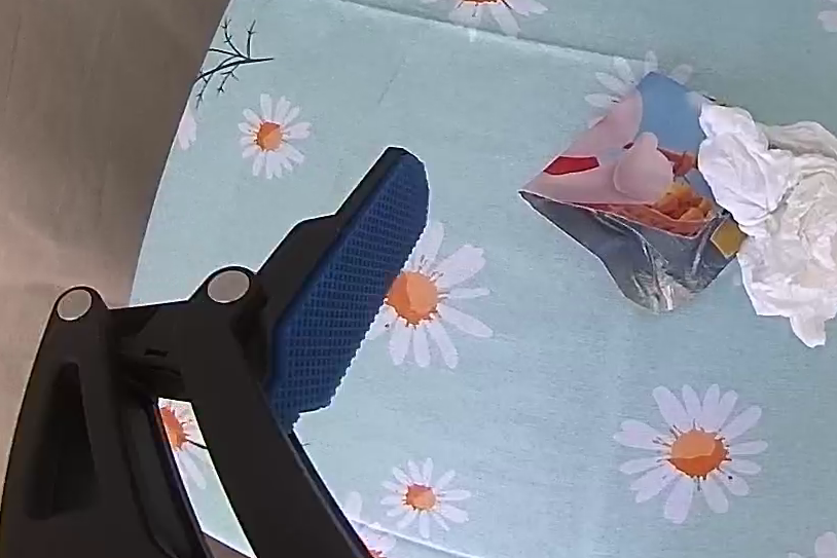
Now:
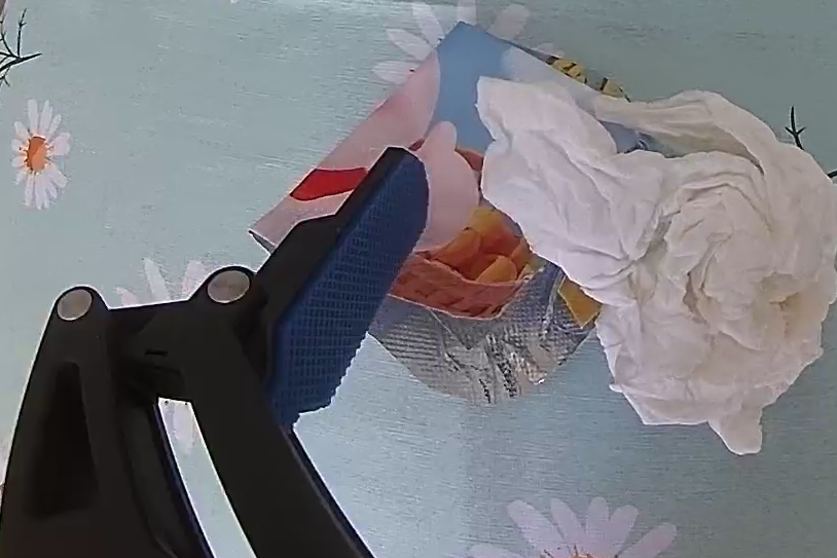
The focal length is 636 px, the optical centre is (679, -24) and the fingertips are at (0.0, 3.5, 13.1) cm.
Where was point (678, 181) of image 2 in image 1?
[797, 168]
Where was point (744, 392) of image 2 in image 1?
[820, 300]
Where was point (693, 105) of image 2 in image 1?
[805, 129]
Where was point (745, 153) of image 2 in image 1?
[835, 157]
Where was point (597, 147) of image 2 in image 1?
[761, 144]
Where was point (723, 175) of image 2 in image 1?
[823, 167]
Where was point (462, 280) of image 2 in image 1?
[670, 219]
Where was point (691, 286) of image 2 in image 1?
[802, 224]
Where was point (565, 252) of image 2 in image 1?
[736, 202]
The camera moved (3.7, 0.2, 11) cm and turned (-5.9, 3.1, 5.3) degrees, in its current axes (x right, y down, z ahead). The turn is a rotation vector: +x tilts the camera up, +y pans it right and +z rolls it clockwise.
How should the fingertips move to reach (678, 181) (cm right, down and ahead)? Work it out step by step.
Same point in image 1: (797, 168)
Lens distortion: too large to triangulate
Estimated depth ~ 12.0 cm
Right of the camera = (x - centre x) * depth / focal length = (678 - 679) * 12.0 / 636 = 0.0 cm
Down from the camera = (y - centre y) * depth / focal length = (181 - (-24)) * 12.0 / 636 = 3.9 cm
Offset = (right, down, depth) - fingertips = (0.0, 3.9, 12.0) - (0.0, 3.5, 13.1) = (0.0, 0.4, -1.1) cm
Between the fingers? yes
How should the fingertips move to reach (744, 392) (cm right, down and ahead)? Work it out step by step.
Same point in image 1: (820, 300)
Lens distortion: too large to triangulate
Estimated depth ~ 11.9 cm
Right of the camera ~ 1.5 cm
Down from the camera ~ 9.3 cm
Offset = (right, down, depth) - fingertips = (1.5, 9.3, 11.9) - (0.0, 3.5, 13.1) = (1.5, 5.8, -1.2) cm
Between the fingers? no
